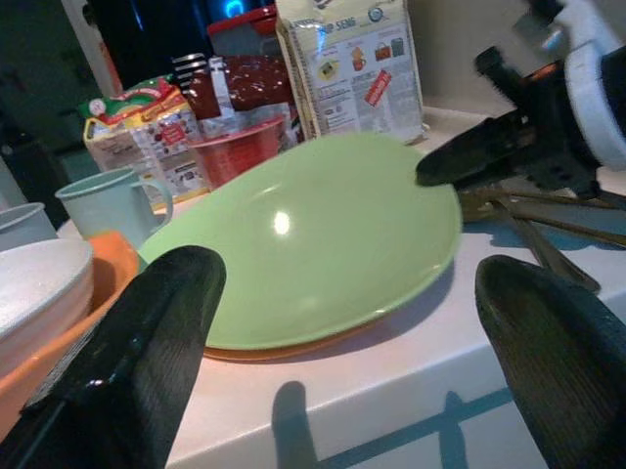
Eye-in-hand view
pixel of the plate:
(x=313, y=235)
